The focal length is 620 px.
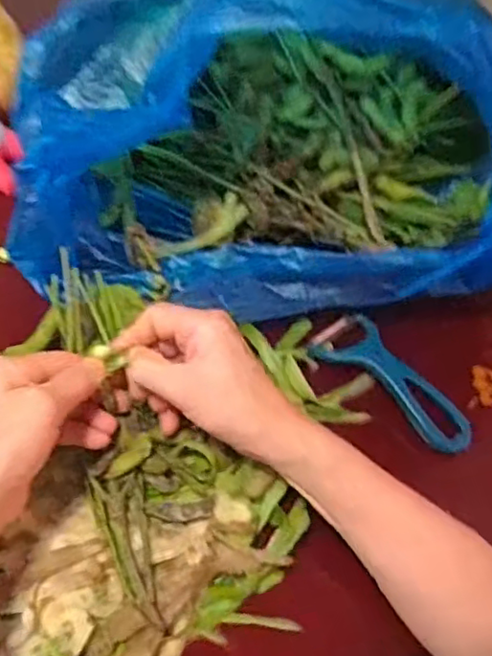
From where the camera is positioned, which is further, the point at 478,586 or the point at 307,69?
the point at 307,69

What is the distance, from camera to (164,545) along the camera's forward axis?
378 mm

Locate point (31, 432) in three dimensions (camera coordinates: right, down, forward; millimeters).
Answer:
(-123, 61, 335)

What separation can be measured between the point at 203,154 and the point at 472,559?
41.1 centimetres

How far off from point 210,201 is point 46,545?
34.0 cm

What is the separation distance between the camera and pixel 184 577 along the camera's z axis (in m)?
0.362

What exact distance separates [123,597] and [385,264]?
0.320 m

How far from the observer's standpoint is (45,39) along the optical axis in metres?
0.523

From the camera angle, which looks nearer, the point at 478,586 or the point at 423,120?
the point at 478,586

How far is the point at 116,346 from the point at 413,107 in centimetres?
32.1

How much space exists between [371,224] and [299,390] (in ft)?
0.520

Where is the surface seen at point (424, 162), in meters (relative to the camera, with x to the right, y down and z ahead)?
(0.155, -0.139, 0.607)

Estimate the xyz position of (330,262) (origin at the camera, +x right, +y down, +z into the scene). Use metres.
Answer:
(0.064, -0.045, 0.516)

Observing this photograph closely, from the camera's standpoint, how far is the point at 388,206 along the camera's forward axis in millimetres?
565

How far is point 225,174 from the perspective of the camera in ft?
1.924

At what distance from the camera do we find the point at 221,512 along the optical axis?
390 mm

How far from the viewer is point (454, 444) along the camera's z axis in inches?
18.93

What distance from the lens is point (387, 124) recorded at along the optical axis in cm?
55.0

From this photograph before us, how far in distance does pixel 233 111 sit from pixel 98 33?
0.127m

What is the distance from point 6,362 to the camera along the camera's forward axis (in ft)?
1.206
